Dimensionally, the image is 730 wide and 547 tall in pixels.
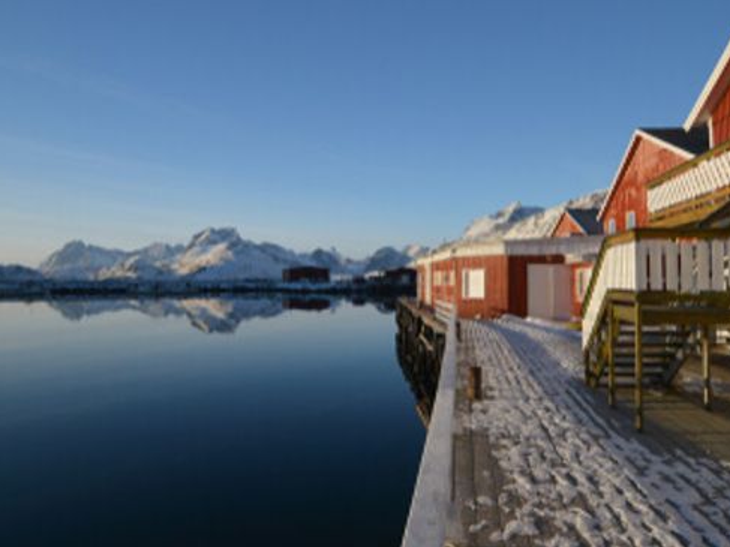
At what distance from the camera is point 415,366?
93.9 feet

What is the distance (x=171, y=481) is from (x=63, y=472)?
321 cm

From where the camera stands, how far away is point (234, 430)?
18.6 metres

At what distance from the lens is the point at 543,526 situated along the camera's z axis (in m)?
4.72

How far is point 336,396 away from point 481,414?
1602 centimetres

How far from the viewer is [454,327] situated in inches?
774

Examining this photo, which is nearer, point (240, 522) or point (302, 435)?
point (240, 522)

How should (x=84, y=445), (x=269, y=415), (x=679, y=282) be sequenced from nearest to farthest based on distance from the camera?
(x=679, y=282) < (x=84, y=445) < (x=269, y=415)

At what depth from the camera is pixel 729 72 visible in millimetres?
13582

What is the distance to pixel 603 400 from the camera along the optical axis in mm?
9301

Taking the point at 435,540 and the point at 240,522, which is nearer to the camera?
the point at 435,540

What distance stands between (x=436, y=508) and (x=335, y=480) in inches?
376

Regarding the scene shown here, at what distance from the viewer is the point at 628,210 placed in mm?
22315

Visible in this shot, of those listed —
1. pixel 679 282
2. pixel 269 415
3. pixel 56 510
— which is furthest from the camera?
pixel 269 415

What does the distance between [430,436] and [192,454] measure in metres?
11.0

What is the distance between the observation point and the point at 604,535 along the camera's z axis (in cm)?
454

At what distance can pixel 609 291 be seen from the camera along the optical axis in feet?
28.9

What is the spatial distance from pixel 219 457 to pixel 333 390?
979 cm

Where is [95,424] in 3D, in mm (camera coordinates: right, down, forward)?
(-9263, 5216, 19535)

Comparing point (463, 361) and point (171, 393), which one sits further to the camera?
point (171, 393)

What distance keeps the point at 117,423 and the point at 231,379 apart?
26.9 feet

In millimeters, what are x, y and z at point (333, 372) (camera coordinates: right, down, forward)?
(-1592, 5331, 29506)

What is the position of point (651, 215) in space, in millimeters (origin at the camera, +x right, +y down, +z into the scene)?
(7923, -1614, 14188)
